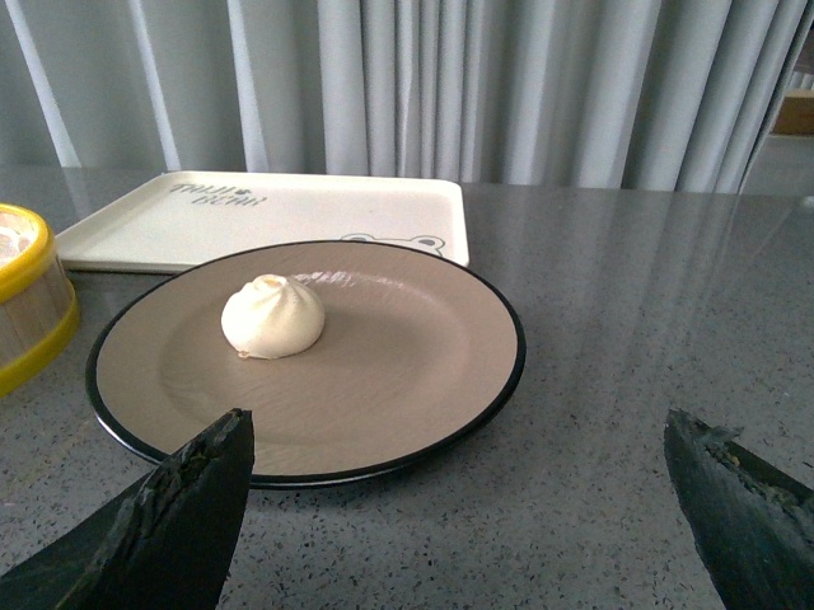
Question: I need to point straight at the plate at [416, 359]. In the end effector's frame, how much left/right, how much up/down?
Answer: Left 0.1 in, down 4.0 in.

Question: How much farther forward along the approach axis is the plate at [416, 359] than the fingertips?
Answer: 6.5 in.

